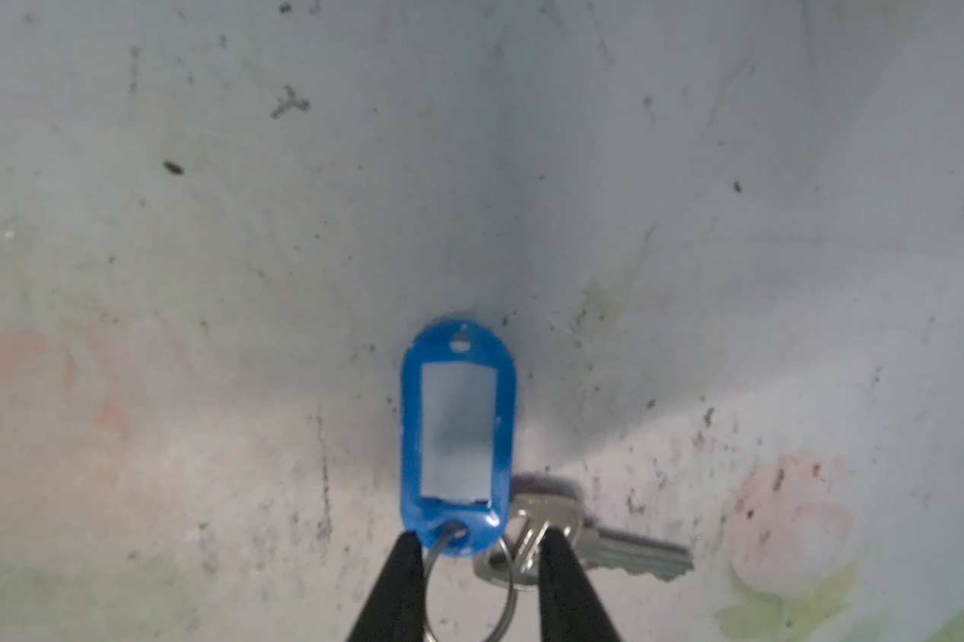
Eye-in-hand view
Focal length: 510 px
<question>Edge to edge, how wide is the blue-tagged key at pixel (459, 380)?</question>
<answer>It measures about 0.021 m.</answer>
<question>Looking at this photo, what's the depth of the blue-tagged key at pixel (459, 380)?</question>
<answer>About 0.097 m from the camera.</answer>
